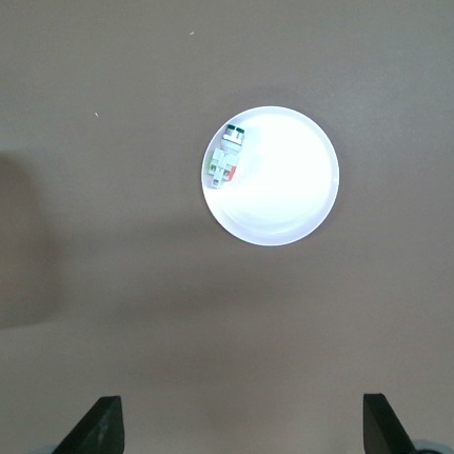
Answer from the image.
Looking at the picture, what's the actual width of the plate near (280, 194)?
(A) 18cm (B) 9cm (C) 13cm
(A)
